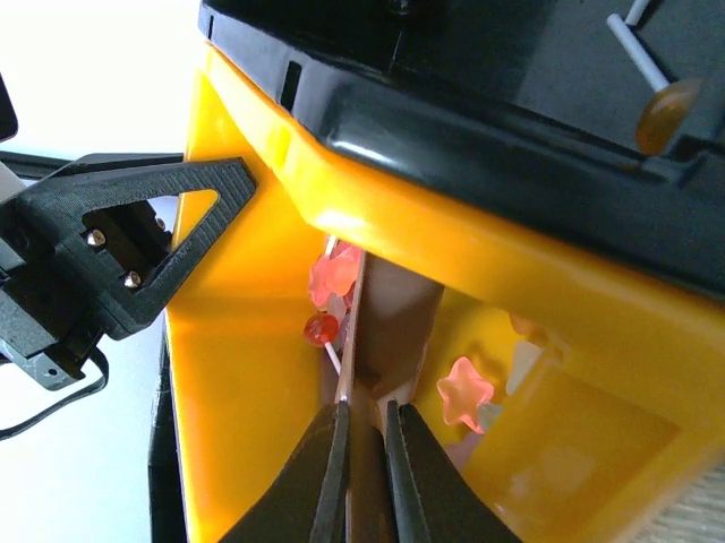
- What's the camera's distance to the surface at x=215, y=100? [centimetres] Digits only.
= 16
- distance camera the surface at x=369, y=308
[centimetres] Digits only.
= 11
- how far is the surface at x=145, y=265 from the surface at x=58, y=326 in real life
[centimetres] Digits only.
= 4
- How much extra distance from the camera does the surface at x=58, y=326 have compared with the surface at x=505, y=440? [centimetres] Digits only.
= 9
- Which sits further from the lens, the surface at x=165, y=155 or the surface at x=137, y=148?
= surface at x=137, y=148
